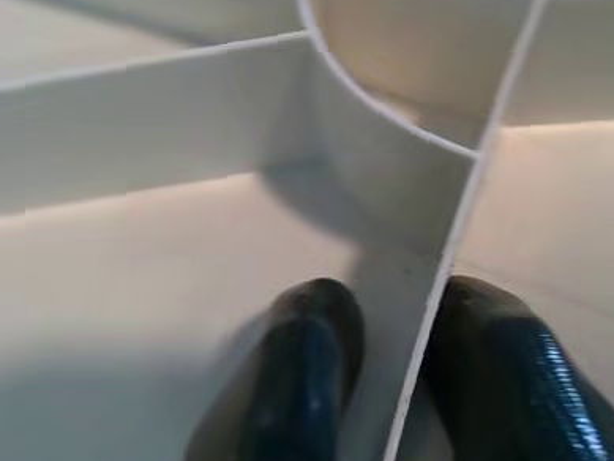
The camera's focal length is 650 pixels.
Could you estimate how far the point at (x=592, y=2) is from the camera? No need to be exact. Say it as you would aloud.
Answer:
Nine centimetres.
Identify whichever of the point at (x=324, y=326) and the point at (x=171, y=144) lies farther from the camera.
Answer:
The point at (x=171, y=144).
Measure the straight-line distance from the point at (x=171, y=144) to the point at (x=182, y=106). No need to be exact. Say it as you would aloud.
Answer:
One centimetre.
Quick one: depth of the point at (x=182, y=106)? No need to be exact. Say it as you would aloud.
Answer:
Eleven centimetres.
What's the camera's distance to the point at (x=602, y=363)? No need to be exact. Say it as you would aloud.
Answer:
Ten centimetres.
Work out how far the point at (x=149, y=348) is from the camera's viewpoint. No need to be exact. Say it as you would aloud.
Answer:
Eleven centimetres.
